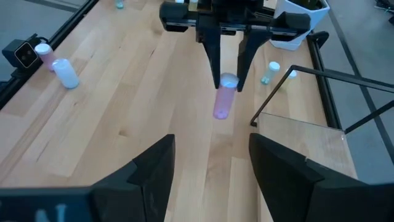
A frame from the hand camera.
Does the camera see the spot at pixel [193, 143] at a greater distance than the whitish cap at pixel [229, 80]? Yes.
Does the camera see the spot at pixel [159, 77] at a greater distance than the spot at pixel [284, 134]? Yes.
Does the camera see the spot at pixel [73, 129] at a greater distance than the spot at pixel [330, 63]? No.
